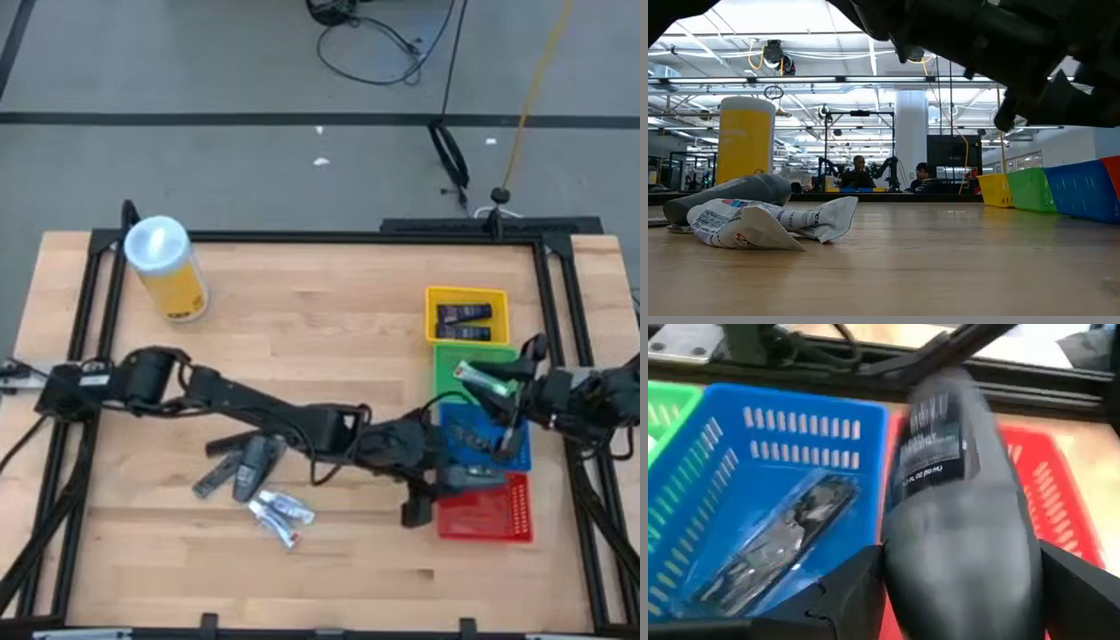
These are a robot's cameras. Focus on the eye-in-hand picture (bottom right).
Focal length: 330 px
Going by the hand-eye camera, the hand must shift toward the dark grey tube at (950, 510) up.
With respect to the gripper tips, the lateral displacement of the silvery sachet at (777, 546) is 9.8 cm to the left.
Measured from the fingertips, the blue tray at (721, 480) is 17.7 cm away.
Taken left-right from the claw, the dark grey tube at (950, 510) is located 0.4 cm to the left.
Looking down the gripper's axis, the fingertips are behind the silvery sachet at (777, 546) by 7.5 cm.
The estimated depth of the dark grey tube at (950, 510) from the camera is 9.0 cm.
